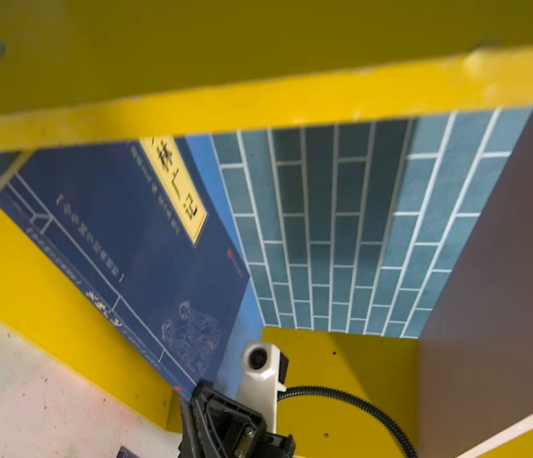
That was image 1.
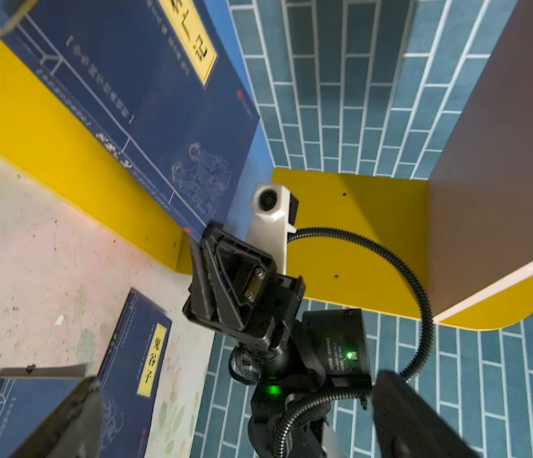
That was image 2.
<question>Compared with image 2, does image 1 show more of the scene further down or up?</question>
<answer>Up.</answer>
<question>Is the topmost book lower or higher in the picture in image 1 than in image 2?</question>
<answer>Lower.</answer>
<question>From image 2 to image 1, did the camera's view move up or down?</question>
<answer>Up.</answer>
